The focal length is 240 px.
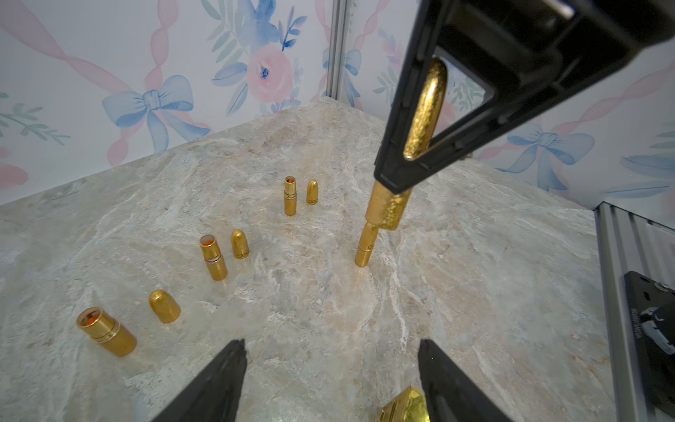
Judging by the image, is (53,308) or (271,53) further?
(271,53)

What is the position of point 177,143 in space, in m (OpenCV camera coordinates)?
(-0.323, -0.137, 0.492)

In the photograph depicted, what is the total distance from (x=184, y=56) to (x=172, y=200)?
10.13 inches

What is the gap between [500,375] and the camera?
0.249 metres

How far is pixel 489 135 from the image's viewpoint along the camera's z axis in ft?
0.282

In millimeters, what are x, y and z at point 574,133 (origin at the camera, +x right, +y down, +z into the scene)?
(486, -152, 475)

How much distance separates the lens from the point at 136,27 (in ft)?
1.202

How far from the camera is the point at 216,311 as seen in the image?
262mm

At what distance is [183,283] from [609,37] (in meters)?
0.352

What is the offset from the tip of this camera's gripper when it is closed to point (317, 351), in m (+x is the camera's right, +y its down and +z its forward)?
(-0.016, 0.083, 0.149)

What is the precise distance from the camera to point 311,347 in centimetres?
24.7

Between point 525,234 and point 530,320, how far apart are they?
0.165 m

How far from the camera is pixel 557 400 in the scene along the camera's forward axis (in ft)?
0.784

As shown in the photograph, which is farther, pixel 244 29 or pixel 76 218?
pixel 244 29

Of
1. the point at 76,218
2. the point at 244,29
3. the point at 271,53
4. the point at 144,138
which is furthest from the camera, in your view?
the point at 271,53

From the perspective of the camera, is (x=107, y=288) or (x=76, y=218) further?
(x=76, y=218)

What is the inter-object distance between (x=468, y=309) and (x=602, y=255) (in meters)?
0.299

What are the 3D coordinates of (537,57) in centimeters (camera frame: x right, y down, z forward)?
(6.4, -4.6, 7.4)

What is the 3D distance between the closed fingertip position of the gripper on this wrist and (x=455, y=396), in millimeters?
44

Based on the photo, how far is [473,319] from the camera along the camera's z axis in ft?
0.948

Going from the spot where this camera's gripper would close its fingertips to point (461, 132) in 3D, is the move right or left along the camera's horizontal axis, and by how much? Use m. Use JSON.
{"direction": "right", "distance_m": 0.049}

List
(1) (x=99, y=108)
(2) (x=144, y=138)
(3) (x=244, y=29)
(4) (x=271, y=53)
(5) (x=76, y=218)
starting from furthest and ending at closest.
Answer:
(4) (x=271, y=53) → (3) (x=244, y=29) → (2) (x=144, y=138) → (1) (x=99, y=108) → (5) (x=76, y=218)

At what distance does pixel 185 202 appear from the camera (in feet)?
1.212

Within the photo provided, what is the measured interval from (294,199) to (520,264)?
35.4 centimetres

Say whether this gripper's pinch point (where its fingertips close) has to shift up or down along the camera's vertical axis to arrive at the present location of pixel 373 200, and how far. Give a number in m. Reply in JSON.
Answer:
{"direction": "up", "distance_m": 0.056}

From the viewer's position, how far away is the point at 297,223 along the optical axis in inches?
14.38

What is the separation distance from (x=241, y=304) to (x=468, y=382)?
0.252m
